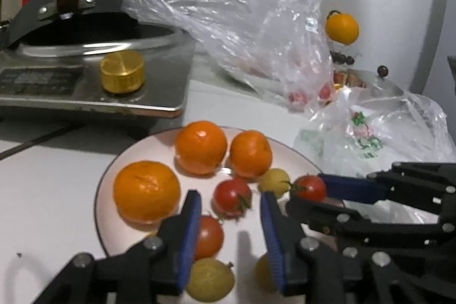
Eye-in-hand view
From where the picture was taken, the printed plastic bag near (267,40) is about 13.9 inches away.
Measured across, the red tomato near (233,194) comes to 1.0 inches.
